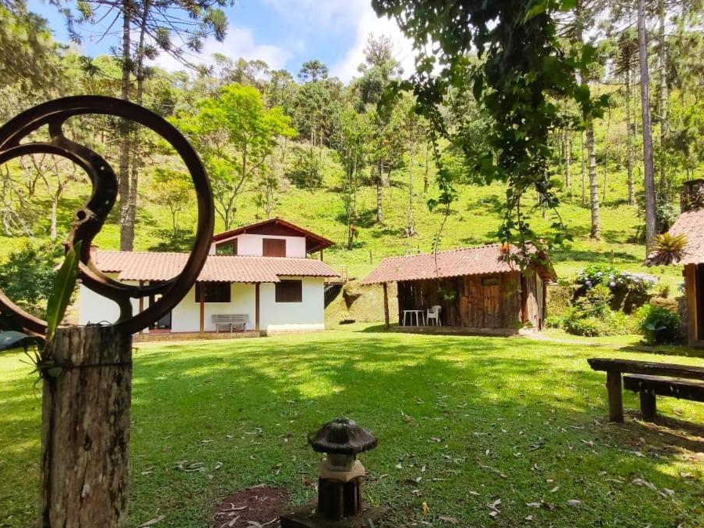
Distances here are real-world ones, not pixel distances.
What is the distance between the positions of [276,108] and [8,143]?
29.3 m

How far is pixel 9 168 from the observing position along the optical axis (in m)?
11.0

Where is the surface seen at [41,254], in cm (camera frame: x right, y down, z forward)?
(-1360, -35, 1959)

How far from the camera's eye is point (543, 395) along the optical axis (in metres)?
6.00

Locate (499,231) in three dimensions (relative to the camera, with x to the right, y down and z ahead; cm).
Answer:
(84, -18, 246)

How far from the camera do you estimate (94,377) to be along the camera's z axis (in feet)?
5.15

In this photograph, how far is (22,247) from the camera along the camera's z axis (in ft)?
68.9

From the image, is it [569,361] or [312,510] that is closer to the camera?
[312,510]

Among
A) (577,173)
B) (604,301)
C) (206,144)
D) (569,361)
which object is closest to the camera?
(569,361)

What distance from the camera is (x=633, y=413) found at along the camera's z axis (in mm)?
5218

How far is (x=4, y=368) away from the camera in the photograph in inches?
420

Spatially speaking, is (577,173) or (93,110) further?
(577,173)

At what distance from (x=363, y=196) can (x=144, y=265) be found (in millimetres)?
26300

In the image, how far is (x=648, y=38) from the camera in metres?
20.8

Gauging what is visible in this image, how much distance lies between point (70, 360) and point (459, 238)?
31.0 m

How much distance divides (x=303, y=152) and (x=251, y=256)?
30.8 meters

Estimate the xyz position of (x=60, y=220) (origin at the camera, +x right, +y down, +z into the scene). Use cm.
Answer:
(-1854, -271, 2857)

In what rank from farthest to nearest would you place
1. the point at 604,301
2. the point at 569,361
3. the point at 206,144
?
the point at 206,144 > the point at 604,301 > the point at 569,361

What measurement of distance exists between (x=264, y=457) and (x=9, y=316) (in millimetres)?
3185

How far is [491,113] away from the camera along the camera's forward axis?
2104mm

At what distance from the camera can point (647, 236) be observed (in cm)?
1720

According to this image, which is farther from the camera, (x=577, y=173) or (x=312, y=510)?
(x=577, y=173)

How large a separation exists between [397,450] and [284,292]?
1693 centimetres
